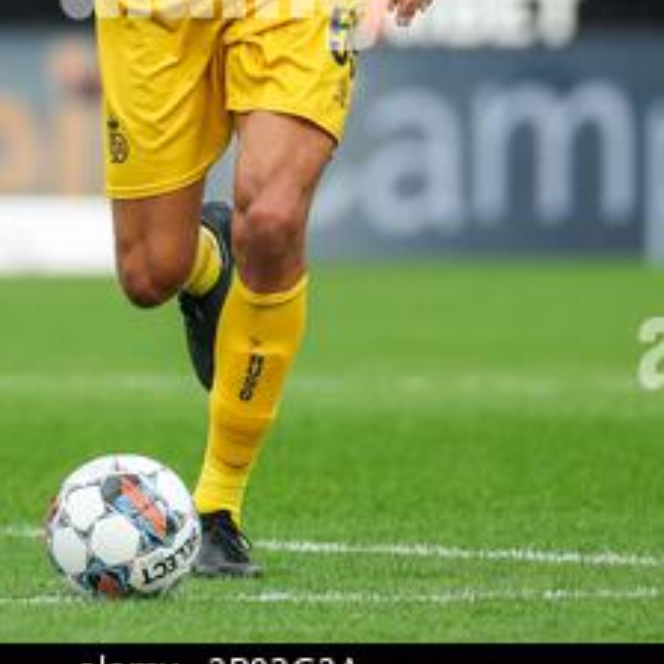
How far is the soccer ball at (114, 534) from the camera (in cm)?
725.8
